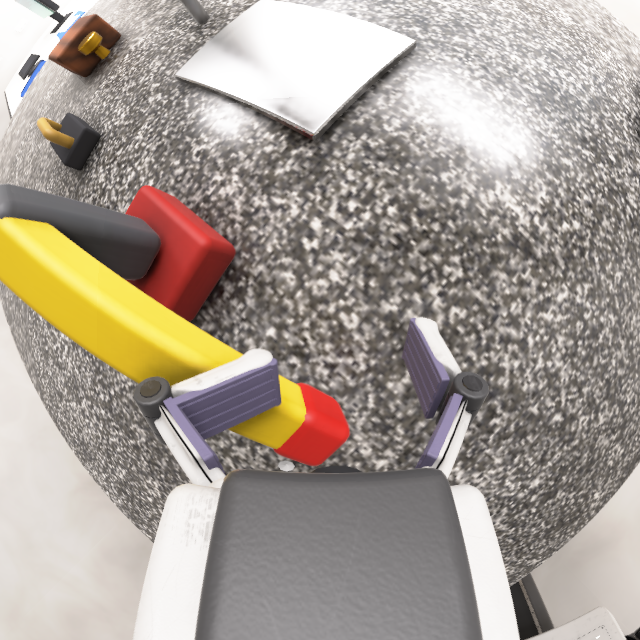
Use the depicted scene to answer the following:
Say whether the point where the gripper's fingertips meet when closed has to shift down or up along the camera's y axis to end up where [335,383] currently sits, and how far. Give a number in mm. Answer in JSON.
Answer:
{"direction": "down", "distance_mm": 39}

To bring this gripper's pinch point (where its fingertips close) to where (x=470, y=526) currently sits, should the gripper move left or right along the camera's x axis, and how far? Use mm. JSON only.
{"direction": "right", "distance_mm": 28}

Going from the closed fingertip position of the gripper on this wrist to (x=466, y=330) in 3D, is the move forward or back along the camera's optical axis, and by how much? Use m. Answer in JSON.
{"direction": "forward", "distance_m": 0.061}

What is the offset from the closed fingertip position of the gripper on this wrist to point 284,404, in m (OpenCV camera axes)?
(-0.018, 0.028, -0.011)

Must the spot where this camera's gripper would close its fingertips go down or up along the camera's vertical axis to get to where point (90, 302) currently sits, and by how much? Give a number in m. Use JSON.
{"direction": "up", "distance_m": 0.017}

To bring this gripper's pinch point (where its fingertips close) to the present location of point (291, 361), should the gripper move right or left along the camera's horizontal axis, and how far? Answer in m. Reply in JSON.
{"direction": "left", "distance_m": 0.024}

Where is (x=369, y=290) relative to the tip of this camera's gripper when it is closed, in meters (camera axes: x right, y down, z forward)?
(0.035, -0.032, 0.072)

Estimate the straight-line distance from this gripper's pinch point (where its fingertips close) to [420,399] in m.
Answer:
0.053

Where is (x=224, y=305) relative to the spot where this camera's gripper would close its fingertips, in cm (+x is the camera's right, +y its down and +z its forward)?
(-8.2, -2.3, 9.5)

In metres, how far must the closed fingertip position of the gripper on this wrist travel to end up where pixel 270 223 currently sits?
0.127

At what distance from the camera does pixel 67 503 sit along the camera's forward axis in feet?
3.170

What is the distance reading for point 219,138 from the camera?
221mm

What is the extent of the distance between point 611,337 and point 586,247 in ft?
0.295

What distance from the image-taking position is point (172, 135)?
23.0cm

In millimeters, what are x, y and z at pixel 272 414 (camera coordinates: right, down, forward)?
(-22, 43, 123)

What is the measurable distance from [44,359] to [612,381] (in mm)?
749

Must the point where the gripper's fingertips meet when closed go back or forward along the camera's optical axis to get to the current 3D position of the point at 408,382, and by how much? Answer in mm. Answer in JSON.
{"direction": "forward", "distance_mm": 72}

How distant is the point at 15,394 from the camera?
1.139 metres

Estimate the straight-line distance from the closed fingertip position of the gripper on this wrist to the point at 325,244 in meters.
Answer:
0.102

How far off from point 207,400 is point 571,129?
367mm
